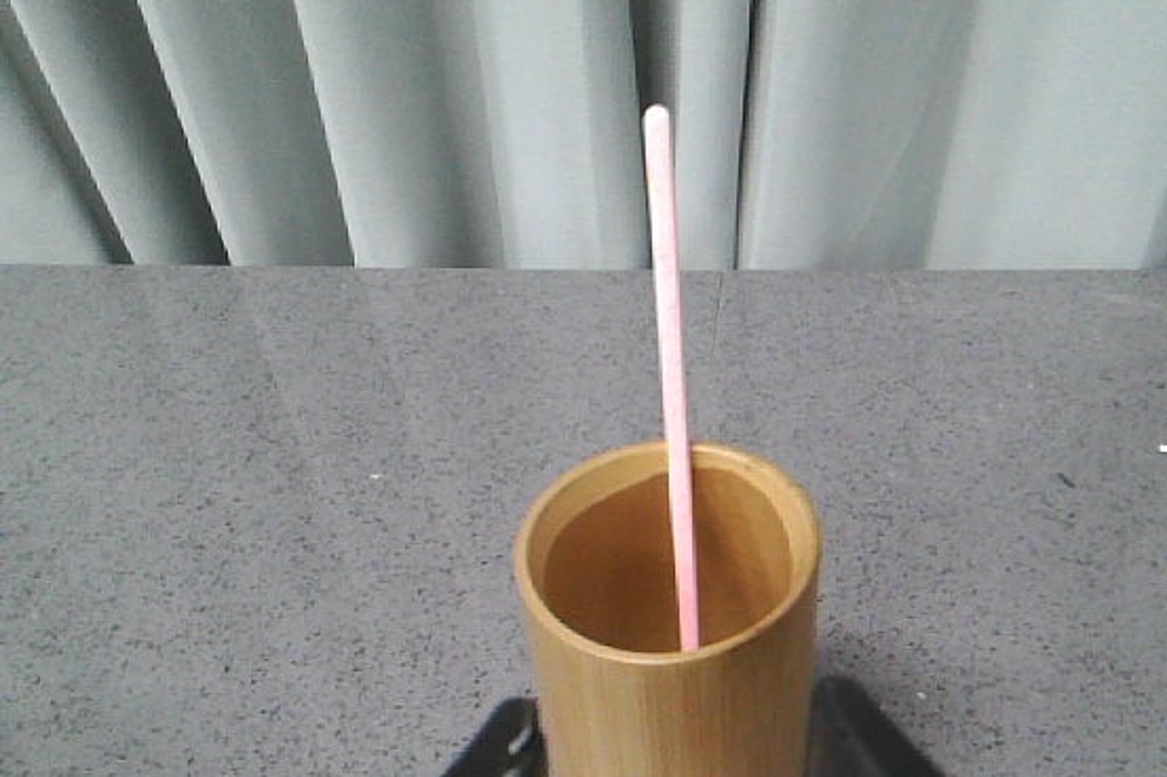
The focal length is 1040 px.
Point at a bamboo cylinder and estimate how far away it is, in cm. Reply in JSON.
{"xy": [678, 748], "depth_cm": 25.9}
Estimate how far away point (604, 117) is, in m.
0.579
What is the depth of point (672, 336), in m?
0.270
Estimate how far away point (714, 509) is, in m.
0.312
